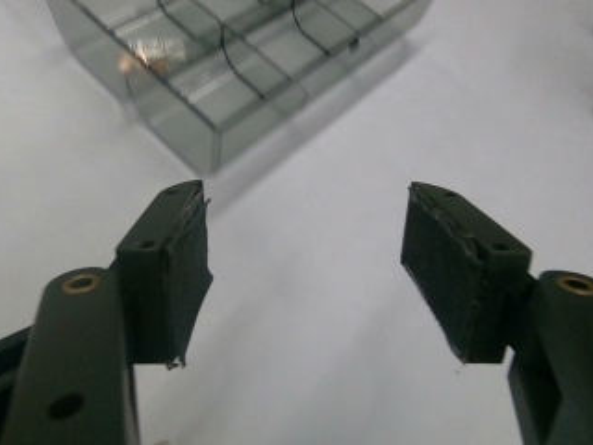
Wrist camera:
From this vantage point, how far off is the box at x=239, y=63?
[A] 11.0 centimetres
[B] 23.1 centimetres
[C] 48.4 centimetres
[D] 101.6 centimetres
B
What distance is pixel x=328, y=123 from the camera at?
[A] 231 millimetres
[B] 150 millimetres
A
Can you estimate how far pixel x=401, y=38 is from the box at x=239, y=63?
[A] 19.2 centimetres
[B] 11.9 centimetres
B
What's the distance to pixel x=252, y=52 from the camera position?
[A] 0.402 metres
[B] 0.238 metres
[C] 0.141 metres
B
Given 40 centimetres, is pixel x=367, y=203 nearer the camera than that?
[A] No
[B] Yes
B
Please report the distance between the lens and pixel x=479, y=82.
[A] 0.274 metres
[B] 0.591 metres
A
